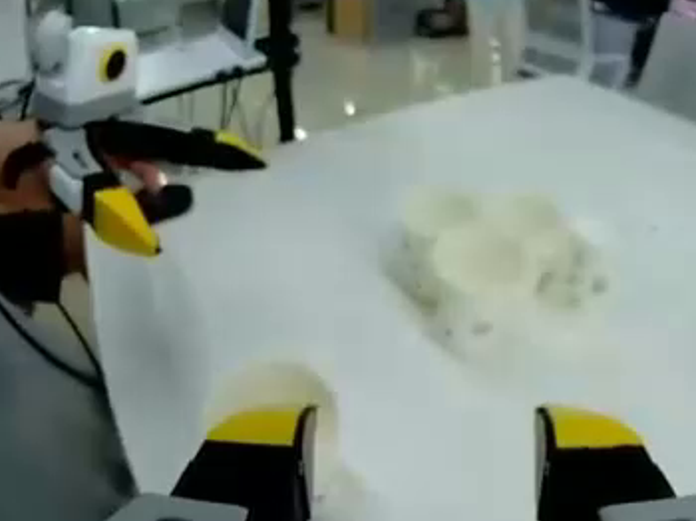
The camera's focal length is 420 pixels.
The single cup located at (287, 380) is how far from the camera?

21.7 cm

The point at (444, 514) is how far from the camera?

22.8 cm

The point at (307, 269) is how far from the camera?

42.7 cm

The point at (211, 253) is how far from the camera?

45.8 cm

